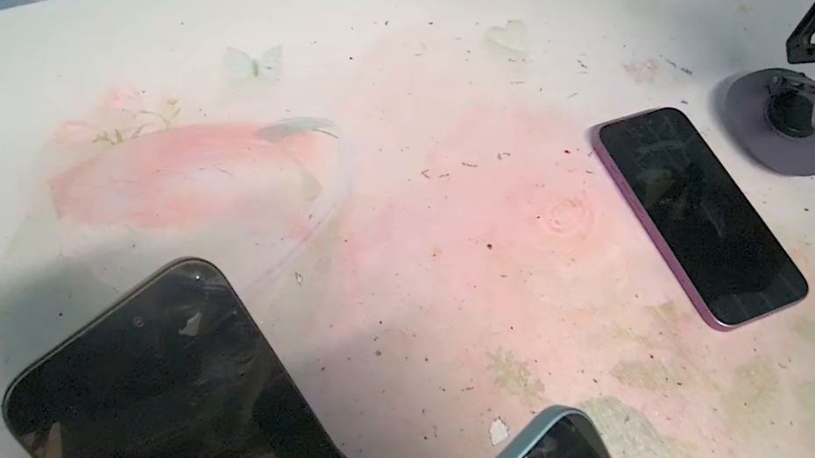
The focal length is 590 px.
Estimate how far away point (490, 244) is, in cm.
36.2
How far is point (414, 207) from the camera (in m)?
0.373
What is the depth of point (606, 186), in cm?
38.8
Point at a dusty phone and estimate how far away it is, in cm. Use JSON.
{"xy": [742, 280], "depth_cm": 35.0}
